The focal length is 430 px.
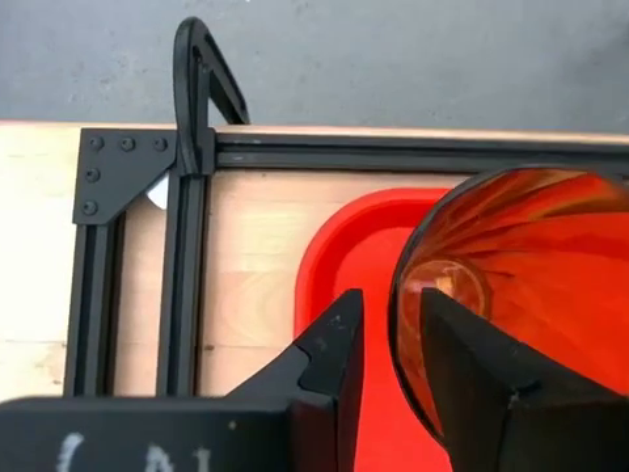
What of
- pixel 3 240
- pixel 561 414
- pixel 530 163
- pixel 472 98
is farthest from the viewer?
pixel 472 98

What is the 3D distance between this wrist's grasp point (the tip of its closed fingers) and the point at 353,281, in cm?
16.9

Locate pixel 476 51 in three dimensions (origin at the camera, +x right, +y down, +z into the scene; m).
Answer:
(0.461, -0.525, 1.170)

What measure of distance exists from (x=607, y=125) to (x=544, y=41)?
0.299 meters

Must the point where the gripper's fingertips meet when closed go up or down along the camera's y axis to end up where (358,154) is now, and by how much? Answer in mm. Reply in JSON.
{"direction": "up", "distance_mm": 74}

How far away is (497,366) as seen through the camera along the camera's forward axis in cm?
6.4

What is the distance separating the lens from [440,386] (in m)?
0.087

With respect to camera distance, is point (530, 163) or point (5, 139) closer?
point (530, 163)

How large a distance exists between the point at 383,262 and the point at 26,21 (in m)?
1.463

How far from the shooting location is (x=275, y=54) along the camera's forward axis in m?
1.218

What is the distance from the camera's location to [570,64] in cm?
114.4

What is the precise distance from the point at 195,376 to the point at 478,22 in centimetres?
127.1

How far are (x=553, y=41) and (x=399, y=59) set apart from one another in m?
0.451

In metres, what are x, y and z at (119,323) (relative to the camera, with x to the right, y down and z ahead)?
(-0.126, 0.057, 0.287)

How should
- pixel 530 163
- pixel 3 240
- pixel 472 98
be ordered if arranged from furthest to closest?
1. pixel 472 98
2. pixel 3 240
3. pixel 530 163

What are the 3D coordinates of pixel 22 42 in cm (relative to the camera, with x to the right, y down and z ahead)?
(-81.9, -54.6, 127.3)

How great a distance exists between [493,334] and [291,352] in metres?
0.037

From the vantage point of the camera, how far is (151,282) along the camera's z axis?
28.8 centimetres

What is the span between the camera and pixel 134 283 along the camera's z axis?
0.289m

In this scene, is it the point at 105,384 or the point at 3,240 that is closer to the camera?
the point at 105,384

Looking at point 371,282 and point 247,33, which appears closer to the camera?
point 371,282

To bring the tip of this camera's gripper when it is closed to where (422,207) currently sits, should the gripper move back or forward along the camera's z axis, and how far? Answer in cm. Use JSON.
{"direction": "forward", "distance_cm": 15.5}

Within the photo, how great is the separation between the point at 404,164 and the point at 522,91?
1084mm

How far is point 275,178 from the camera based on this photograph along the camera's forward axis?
290 millimetres

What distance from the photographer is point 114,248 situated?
0.939ft

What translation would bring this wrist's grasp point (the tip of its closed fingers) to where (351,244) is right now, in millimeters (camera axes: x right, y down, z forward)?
(4, -15, 166)

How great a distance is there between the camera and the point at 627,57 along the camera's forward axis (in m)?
1.132
